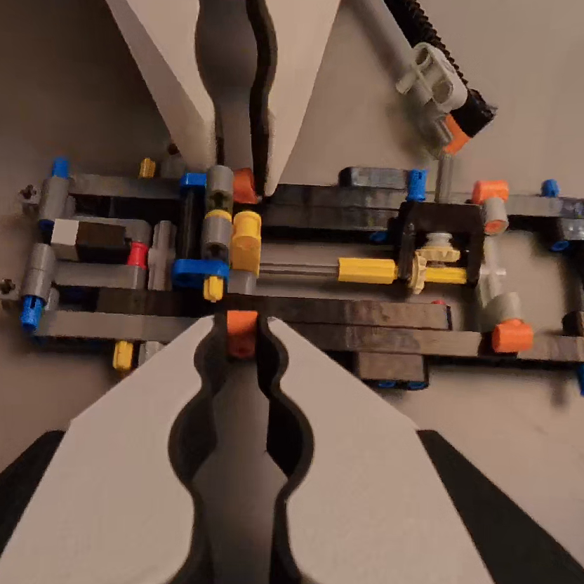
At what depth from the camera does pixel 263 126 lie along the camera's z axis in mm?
161

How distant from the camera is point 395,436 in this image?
9.2cm

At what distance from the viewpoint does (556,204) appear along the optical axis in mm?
190

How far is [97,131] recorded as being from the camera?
195mm

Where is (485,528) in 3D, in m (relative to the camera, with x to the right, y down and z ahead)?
(0.026, 0.033, 0.076)

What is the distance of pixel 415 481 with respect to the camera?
3.26 inches

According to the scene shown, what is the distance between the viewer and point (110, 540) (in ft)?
0.225

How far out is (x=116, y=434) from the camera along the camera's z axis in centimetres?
8.8

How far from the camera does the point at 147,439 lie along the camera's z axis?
87 millimetres

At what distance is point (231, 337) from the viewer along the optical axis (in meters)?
0.150
